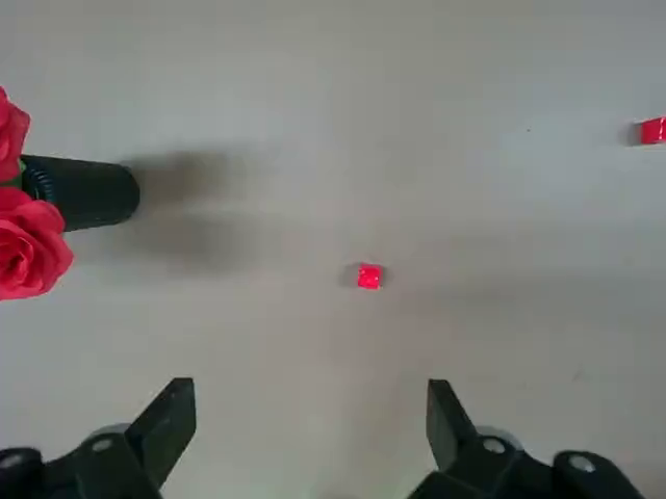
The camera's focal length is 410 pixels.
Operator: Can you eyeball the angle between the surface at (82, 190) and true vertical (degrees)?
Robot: 0 degrees
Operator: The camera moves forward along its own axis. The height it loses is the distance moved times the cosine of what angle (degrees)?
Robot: 9 degrees
